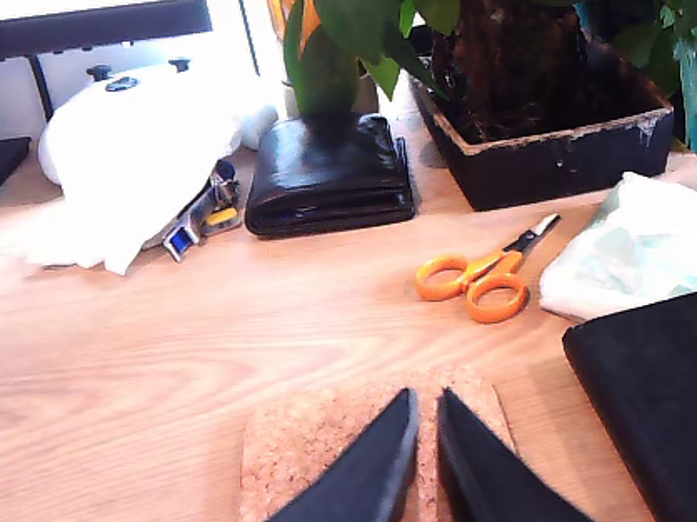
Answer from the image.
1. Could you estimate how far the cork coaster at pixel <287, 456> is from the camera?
11.3 inches
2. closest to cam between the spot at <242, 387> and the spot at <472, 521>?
the spot at <472, 521>
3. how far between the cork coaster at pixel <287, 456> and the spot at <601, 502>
4.5 inches
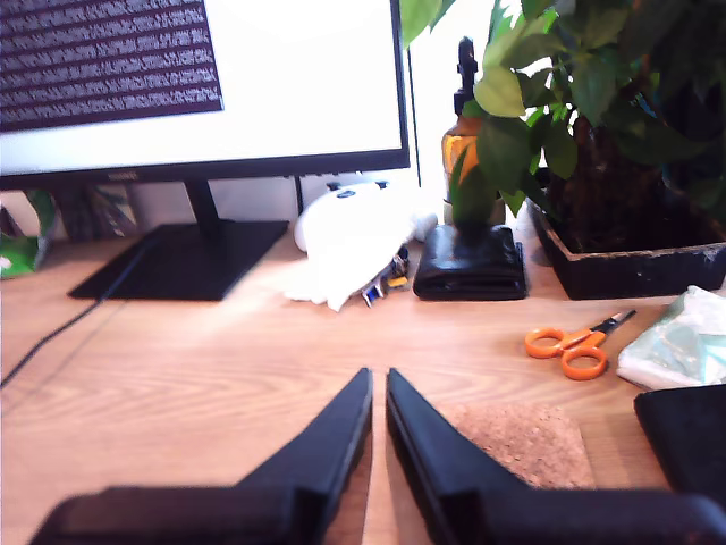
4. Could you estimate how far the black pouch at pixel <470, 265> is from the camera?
17.4 inches
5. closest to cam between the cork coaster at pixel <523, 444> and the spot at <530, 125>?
the cork coaster at pixel <523, 444>
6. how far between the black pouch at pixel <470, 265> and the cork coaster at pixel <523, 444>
7.3 inches
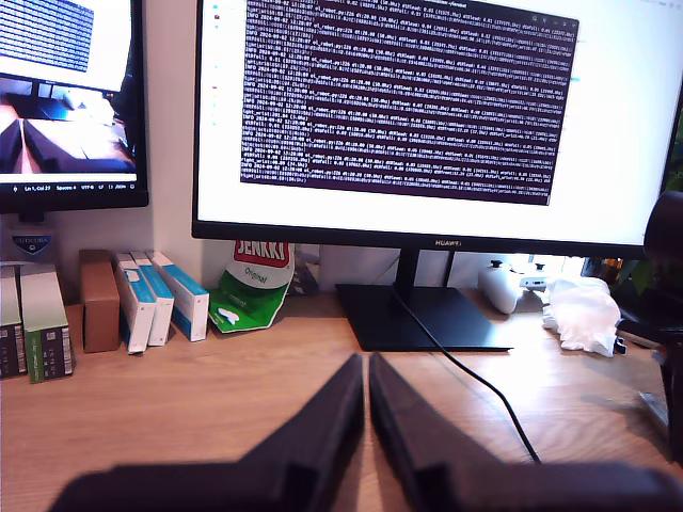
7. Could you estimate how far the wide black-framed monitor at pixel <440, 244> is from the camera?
21.5 inches
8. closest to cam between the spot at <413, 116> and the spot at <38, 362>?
the spot at <38, 362>
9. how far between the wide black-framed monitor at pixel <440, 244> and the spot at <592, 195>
7.7 inches
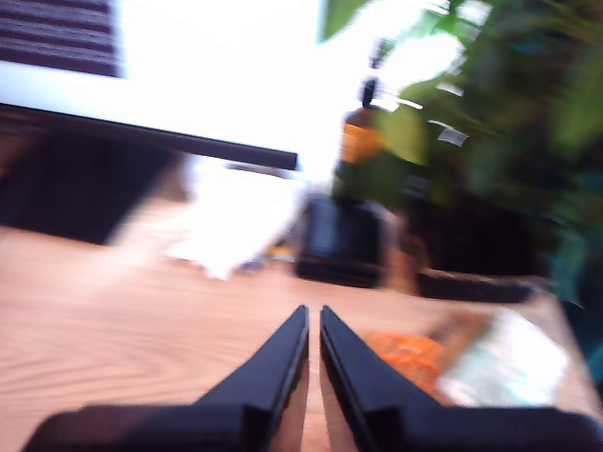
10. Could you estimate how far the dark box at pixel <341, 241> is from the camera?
17.5 inches
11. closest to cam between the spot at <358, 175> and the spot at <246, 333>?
the spot at <246, 333>
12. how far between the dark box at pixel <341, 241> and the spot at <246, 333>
5.3 inches
